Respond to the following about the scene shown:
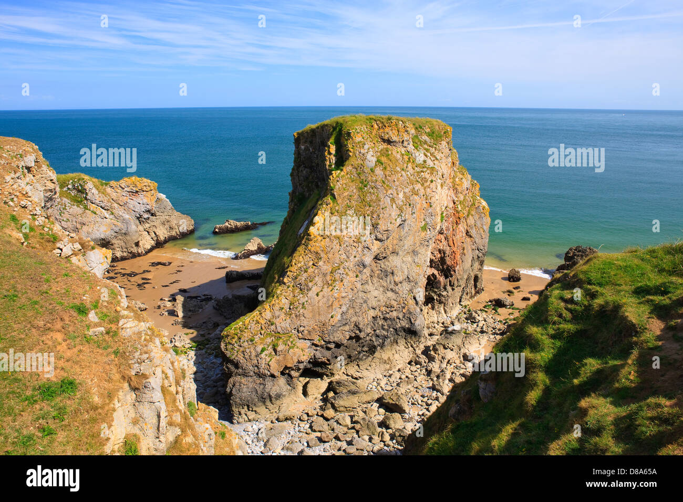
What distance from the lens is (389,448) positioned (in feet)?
59.3

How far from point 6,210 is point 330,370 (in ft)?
61.5

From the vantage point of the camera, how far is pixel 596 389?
41.3 feet

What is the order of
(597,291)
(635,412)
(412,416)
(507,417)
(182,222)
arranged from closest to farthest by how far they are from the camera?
(635,412) → (507,417) → (597,291) → (412,416) → (182,222)

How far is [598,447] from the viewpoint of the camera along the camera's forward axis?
10.7m

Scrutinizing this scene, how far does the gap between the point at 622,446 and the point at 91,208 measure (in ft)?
146

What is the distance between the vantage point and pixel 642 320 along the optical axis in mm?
13859

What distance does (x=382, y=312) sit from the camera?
24172mm

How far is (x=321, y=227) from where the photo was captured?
22344 mm

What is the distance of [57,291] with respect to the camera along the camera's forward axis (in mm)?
15727

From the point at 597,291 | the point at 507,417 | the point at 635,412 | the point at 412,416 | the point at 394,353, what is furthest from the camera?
the point at 394,353

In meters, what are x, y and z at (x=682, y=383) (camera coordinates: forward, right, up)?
(11.29, 9.55, -3.70)

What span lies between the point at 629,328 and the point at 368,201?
45.7 feet

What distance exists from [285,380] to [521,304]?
21.0 metres

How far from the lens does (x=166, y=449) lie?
520 inches

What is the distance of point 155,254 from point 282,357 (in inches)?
1182

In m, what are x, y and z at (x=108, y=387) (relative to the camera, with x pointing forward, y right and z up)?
(13.20, -7.63, -4.46)

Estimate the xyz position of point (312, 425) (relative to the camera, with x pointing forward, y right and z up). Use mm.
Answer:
(19578, -1390, -8482)

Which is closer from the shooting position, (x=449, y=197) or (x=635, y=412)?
(x=635, y=412)

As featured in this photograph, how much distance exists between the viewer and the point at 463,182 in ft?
98.4

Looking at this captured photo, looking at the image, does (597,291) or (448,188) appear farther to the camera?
(448,188)

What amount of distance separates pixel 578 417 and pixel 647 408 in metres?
1.71

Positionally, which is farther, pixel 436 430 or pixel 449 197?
pixel 449 197
